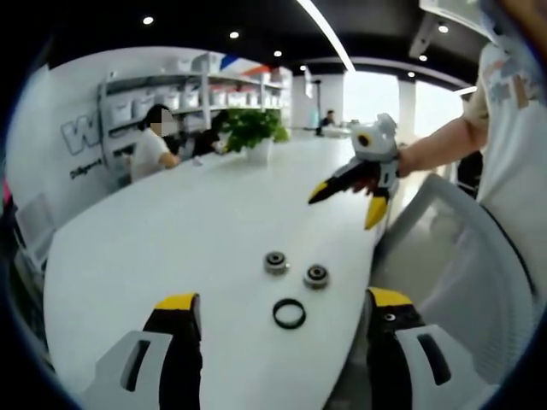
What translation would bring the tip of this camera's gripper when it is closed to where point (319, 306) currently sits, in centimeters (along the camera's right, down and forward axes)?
(5.5, 8.2, 11.8)

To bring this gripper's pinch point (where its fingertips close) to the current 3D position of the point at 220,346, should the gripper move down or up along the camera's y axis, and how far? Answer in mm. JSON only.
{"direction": "down", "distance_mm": 119}

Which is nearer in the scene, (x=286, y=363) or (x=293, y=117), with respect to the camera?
(x=286, y=363)

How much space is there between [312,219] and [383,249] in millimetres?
185

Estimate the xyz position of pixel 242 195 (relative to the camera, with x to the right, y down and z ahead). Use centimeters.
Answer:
(-12.0, -4.8, 58.1)

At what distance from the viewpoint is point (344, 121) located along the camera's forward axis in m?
4.248

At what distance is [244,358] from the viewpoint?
0.166 meters

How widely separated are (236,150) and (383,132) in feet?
2.521

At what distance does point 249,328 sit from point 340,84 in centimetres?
584.8

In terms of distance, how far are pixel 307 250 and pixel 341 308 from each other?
0.138 m

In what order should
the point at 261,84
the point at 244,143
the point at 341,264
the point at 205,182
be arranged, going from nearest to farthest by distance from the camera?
1. the point at 341,264
2. the point at 205,182
3. the point at 244,143
4. the point at 261,84

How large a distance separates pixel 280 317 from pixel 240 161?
884 mm

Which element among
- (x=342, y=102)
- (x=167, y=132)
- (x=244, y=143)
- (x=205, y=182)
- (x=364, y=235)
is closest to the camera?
(x=364, y=235)

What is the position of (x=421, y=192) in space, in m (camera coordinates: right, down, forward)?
(0.255, -0.031, 0.252)

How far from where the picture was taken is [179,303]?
3.28 inches

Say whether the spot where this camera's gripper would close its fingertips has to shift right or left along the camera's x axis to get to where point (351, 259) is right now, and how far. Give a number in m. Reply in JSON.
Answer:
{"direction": "right", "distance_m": 0.132}

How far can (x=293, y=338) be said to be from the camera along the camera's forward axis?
7.54 inches

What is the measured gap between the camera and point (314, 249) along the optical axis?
343 mm

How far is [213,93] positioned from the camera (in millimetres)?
2181

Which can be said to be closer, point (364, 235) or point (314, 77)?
point (364, 235)

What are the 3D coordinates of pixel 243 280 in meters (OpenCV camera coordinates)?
(-0.060, 0.118, 0.282)

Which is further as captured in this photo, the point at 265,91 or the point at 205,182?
the point at 265,91

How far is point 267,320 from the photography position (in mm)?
217

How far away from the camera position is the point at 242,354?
0.558ft

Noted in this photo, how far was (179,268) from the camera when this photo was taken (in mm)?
299

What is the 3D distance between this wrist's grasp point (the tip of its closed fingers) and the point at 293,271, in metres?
0.190

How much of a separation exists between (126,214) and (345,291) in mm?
711
